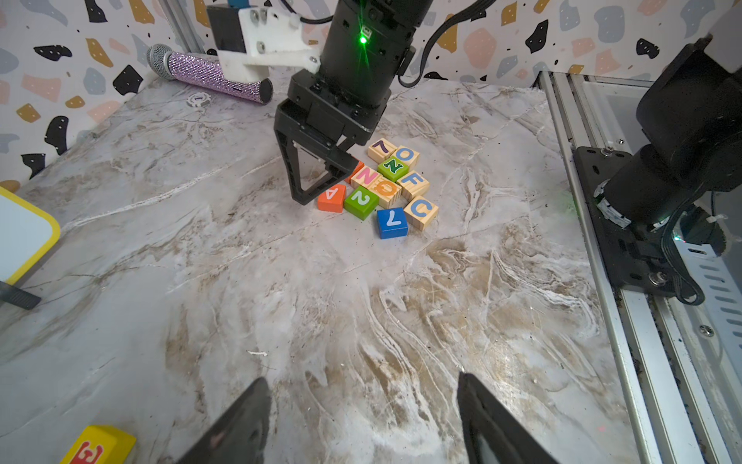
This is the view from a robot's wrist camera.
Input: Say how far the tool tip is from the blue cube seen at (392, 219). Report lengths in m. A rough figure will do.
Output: 0.21 m
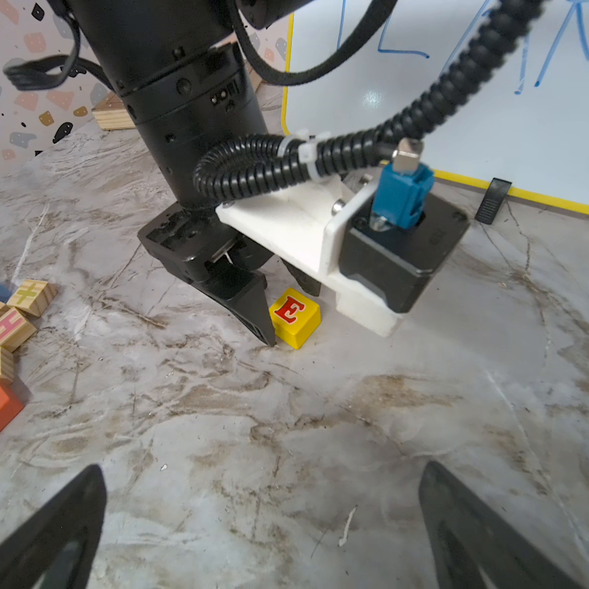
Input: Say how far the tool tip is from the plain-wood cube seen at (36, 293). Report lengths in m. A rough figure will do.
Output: 0.30 m
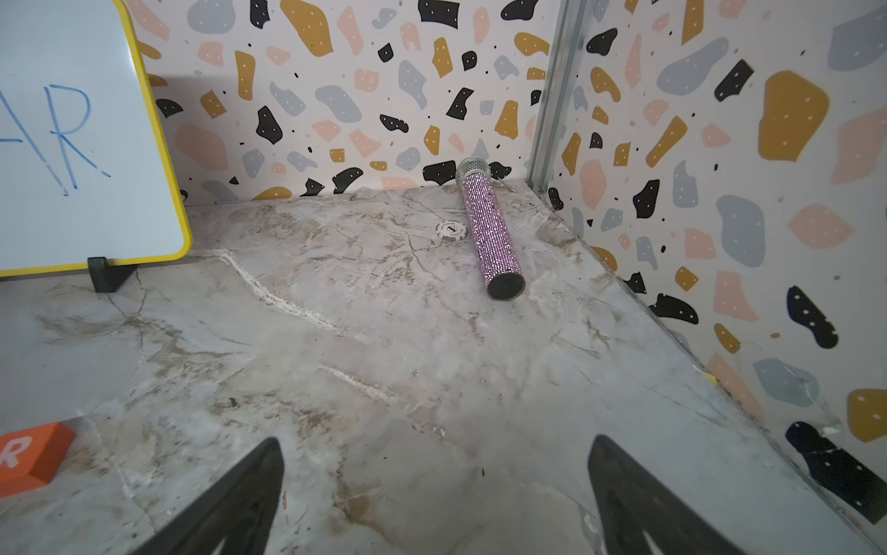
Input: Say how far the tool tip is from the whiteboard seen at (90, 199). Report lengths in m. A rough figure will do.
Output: 0.38 m
